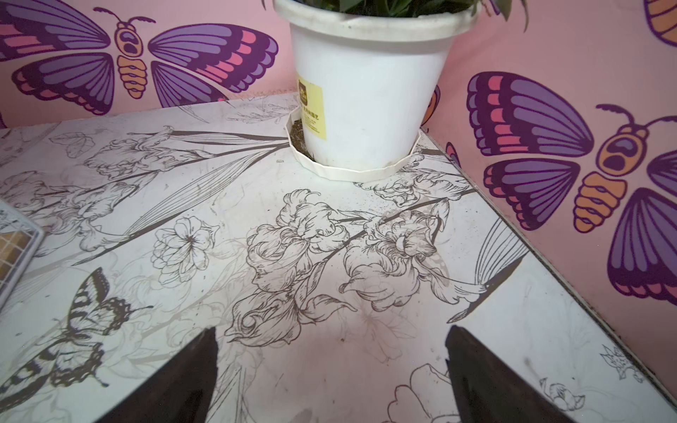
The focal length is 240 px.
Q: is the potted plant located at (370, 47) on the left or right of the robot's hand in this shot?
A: right
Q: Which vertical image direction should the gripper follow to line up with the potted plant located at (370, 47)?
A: up
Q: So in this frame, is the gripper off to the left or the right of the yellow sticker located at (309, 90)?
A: right
